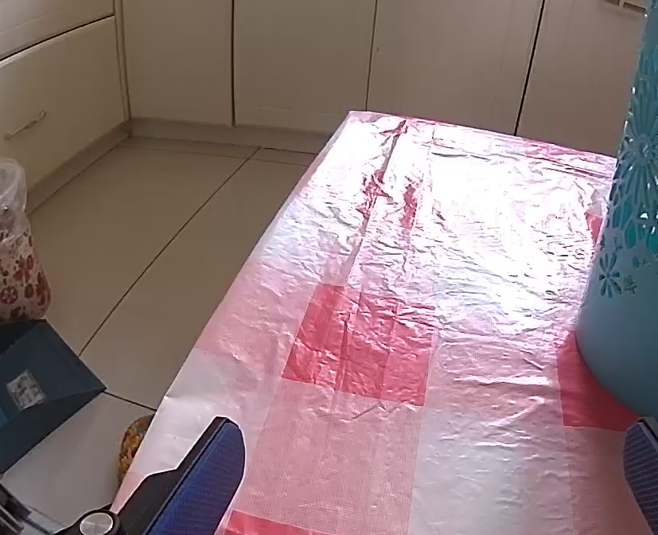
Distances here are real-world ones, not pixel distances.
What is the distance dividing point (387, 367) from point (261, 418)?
0.175ft

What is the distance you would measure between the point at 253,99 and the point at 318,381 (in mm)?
1190

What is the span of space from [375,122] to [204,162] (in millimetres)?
1010

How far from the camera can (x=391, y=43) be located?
3.467ft

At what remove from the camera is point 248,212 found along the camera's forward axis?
1.094 metres

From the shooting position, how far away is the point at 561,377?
0.597 ft

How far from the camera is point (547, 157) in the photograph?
1.147 ft

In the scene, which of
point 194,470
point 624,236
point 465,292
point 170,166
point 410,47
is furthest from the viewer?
point 170,166

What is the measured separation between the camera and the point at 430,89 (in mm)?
1098

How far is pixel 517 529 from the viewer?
0.131 m

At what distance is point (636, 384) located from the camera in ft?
0.527

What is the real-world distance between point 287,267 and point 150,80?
1.290 metres

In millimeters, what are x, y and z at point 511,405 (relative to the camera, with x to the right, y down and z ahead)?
(68, 53, 172)

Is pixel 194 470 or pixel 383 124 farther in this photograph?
pixel 383 124

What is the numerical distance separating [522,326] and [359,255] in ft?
0.280

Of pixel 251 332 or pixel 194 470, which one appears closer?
pixel 194 470

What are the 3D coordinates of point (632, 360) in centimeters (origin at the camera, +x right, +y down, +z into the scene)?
(11.5, 3.6, 15.9)

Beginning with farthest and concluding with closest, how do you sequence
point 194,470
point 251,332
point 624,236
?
point 251,332, point 624,236, point 194,470

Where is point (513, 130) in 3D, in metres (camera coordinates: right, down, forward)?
(0.435, -0.337, 1.093)

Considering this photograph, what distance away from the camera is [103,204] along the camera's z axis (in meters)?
1.132

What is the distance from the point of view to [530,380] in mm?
181

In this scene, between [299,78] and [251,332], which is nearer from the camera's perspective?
[251,332]

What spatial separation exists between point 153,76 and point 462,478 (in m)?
1.401
